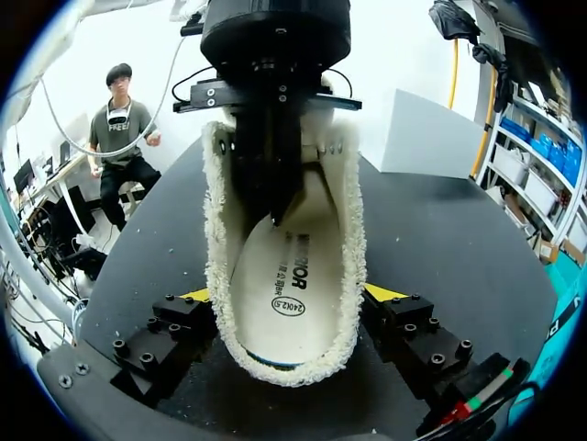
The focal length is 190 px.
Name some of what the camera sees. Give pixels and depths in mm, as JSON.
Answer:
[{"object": "insole", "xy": [280, 285], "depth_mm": 103}]

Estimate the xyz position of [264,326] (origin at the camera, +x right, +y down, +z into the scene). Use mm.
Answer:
(-14, 51, 80)

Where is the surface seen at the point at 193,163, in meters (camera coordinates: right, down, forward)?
(-0.186, -0.101, 0.311)

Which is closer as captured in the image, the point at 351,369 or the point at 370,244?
the point at 351,369

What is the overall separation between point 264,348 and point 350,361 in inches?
2.38

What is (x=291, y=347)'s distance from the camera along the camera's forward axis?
0.235 ft

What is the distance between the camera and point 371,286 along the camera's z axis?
0.097 meters

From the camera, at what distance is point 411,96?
8.19 inches

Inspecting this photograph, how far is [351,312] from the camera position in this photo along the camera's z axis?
7.3 cm

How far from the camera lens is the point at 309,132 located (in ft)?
0.460

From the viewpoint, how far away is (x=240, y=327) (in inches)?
3.04

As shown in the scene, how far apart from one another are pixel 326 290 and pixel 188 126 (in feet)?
5.266

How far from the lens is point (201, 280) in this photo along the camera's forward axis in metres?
0.133

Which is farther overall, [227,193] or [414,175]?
[414,175]

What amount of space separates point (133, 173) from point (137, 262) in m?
1.430

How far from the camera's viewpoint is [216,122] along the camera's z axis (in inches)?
3.91

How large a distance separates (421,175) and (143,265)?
0.429 meters
